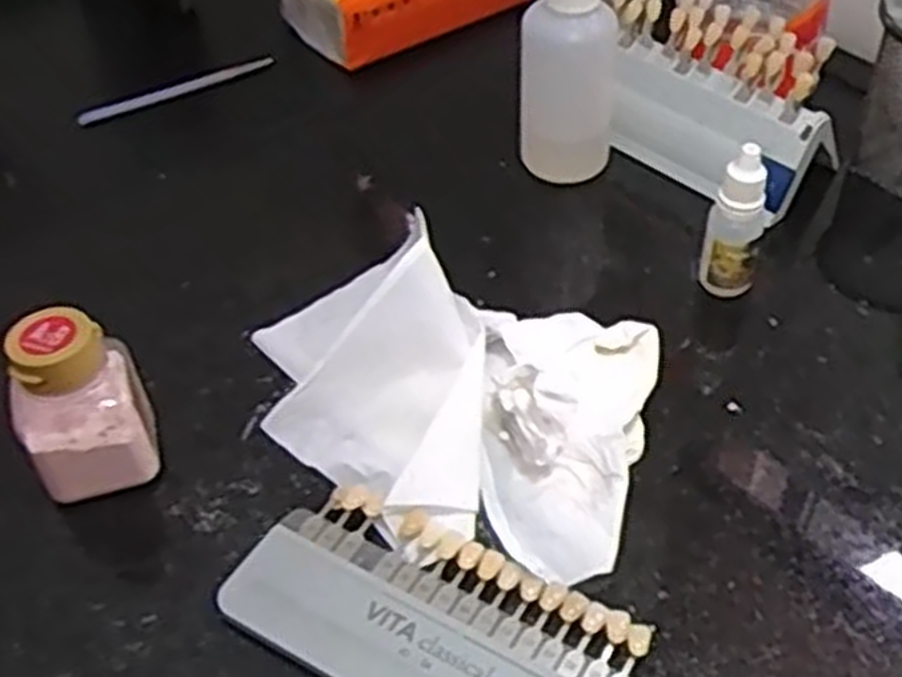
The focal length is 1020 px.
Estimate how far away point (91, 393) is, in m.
0.36
